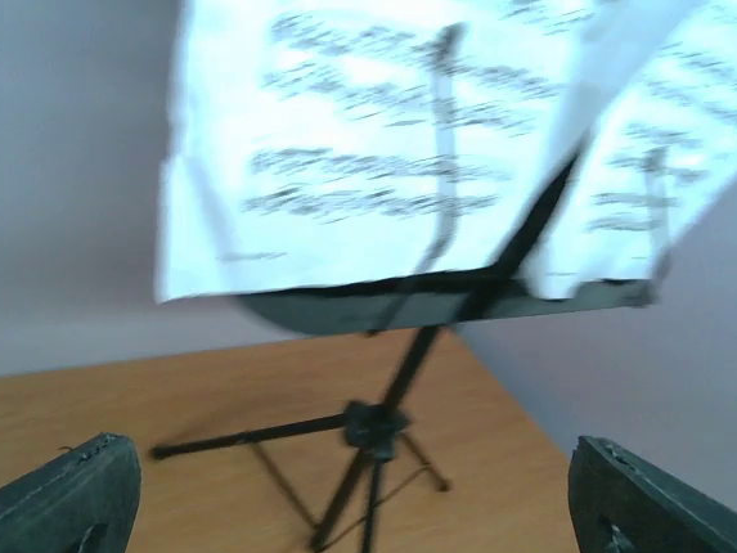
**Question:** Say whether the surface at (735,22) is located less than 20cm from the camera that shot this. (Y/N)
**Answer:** N.

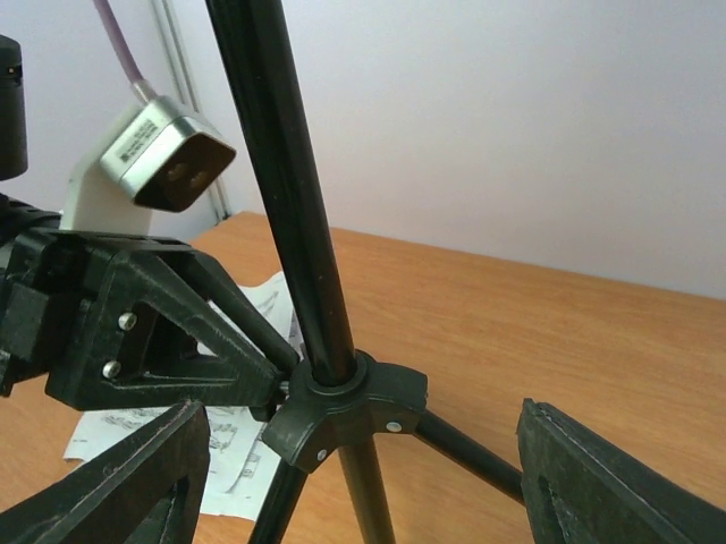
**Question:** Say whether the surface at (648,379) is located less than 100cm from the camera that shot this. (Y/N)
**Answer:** Y.

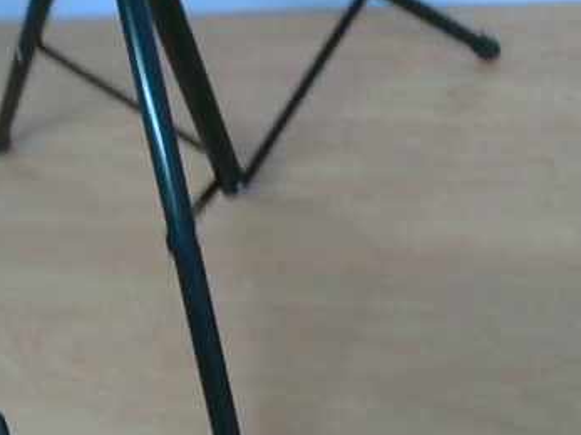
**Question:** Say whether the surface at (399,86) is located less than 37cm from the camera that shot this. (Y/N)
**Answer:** N.

